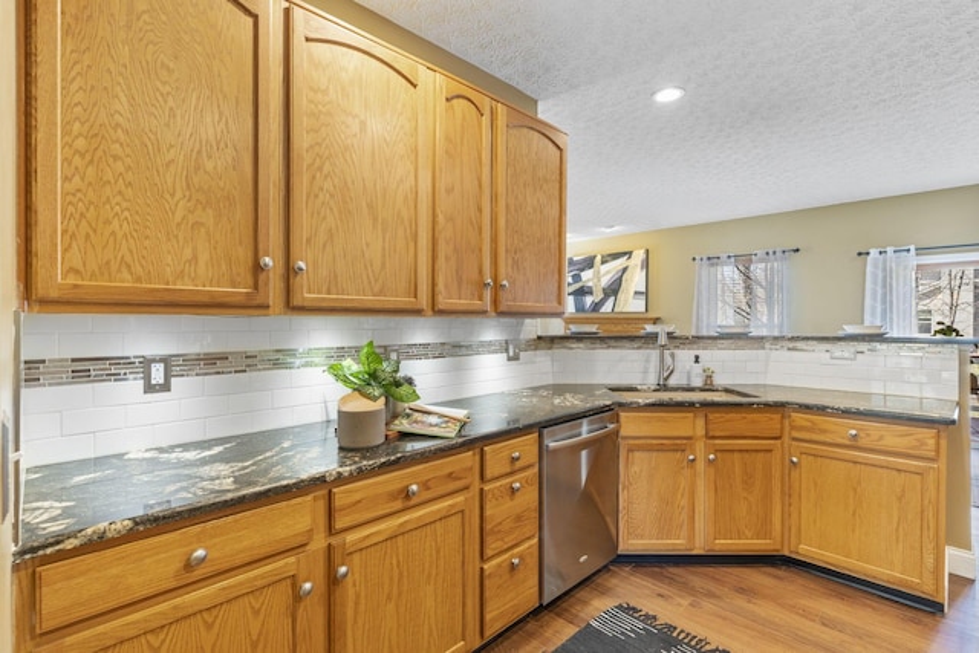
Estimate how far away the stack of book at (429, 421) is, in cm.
176.8
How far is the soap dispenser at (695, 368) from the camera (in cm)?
300.0
